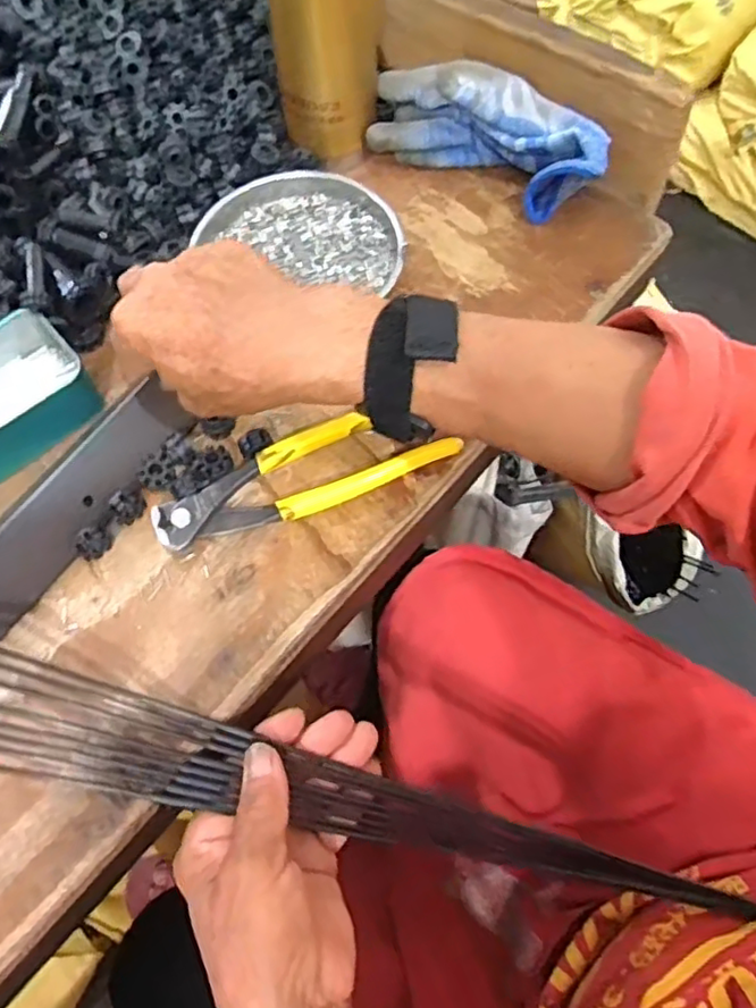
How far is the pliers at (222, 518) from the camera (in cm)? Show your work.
Edge pixels: (169, 553), (456, 440)
Physical size across the line of sight: about 16.5 cm
Apparent size = sqrt((456 - 169)^2 + (553 - 440)^2) = 308 px
Focal length: about 700 px
Distance = focal length * physical size / apparent size = 700 * 16.5 / 308 = 37.5 cm
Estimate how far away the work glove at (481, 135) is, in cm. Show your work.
Edge pixels: (379, 77), (601, 177)
Physical size across the line of sight: about 15.8 cm
Apparent size = sqrt((601 - 379)^2 + (177 - 77)^2) = 243 px
Distance = focal length * physical size / apparent size = 700 * 15.8 / 243 = 45.5 cm
